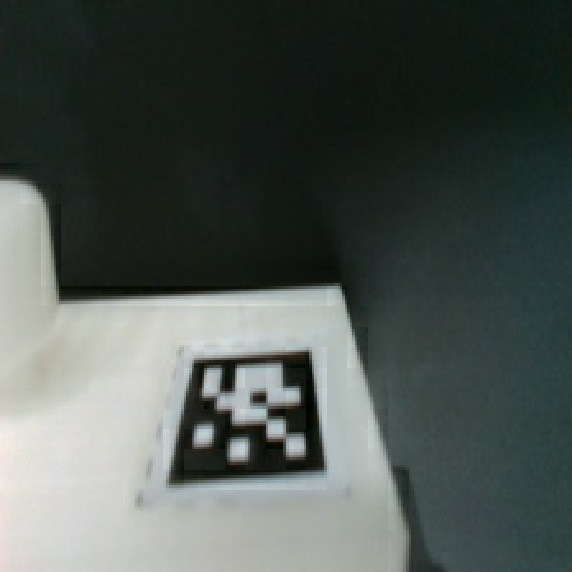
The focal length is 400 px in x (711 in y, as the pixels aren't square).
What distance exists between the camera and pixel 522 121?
0.288 feet

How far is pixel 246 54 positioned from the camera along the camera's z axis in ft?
0.256

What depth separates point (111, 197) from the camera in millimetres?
81

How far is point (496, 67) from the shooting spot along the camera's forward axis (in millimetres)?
85

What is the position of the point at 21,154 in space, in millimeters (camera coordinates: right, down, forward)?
(-51, -14, 77)

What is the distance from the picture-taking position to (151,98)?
0.078m

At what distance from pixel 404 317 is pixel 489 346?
23mm

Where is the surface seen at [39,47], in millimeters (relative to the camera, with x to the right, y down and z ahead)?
(-46, -24, 74)

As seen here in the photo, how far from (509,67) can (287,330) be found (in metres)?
0.056

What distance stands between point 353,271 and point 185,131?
0.040 metres

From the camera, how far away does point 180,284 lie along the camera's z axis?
0.087 m

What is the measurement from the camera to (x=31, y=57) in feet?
0.242

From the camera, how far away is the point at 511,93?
3.40 inches

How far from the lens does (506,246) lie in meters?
0.094

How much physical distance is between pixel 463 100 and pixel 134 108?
0.067m

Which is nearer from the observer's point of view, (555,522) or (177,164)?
(177,164)

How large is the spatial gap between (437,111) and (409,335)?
0.030m

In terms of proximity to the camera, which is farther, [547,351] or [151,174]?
[547,351]

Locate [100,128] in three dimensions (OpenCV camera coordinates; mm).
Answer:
(-36, -17, 78)

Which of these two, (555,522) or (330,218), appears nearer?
(330,218)
